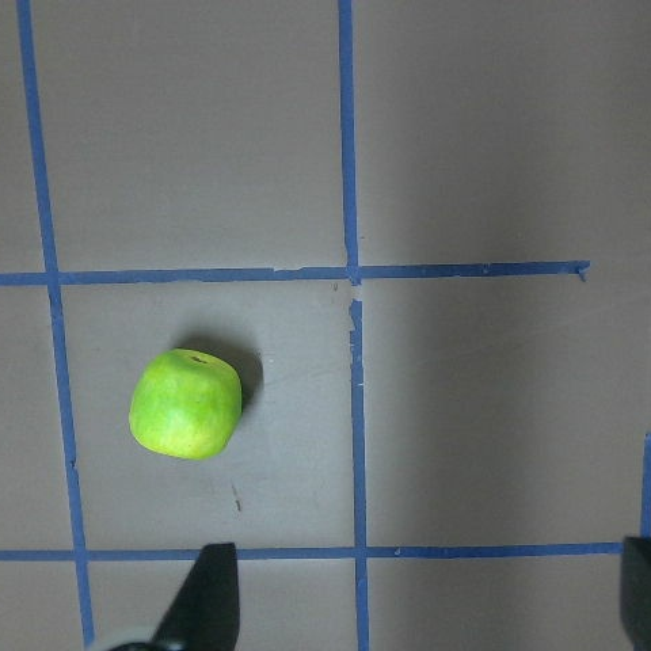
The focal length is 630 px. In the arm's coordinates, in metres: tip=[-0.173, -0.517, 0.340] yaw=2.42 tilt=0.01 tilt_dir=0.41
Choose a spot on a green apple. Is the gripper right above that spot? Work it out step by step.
Green apple: pixel (185, 404)
Going straight down, the gripper lands at: (397, 344)
Error right in the image ≈ -0.151 m
Error up in the image ≈ -0.028 m
Image right, in the arm's axes = (cos(yaw), sin(yaw)) = (cos(2.42), sin(2.42)) = (-0.751, 0.661)
Image up, in the arm's axes = (-sin(yaw), cos(yaw)) = (-0.661, -0.751)
Move = error right × image right + error up × image up = -0.151 × (-0.751, 0.661) + (-0.028) × (-0.661, -0.751) = (0.132, -0.079) m
Goal = tip + move = (-0.173, -0.517) + (0.132, -0.079) = (-0.041, -0.596) m
Distance to move = √(0.132² + (-0.079)²) = 0.154 m
Lined up (within 0.02 m)? 0.154 ≥ 0.02, so no
